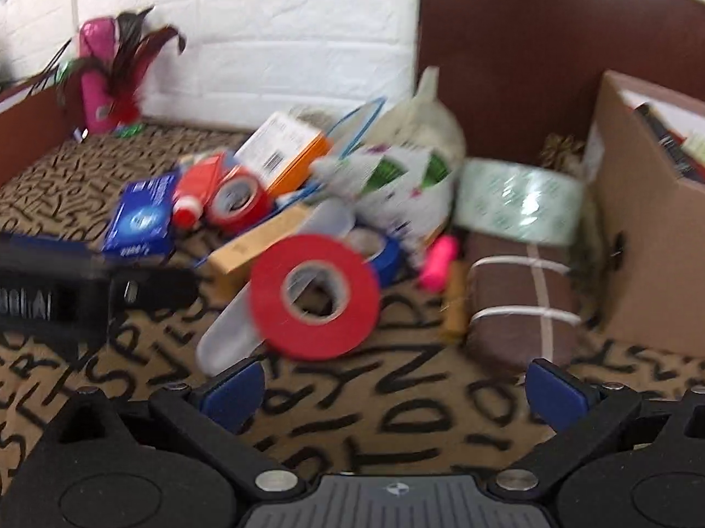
Is the red tape roll @ (296, 261) narrow enough to fit in a gripper that opens to 30 mm? Answer yes or no.
=> No.
If the green patterned tape roll @ (518, 201) stays put, which way does the red tape roll @ (296, 261) go to reach it, right or left?
=> Right.
is the green patterned tape roll @ (518, 201) narrow enough for a gripper opening of 100 mm? Answer yes or no.
=> Yes.
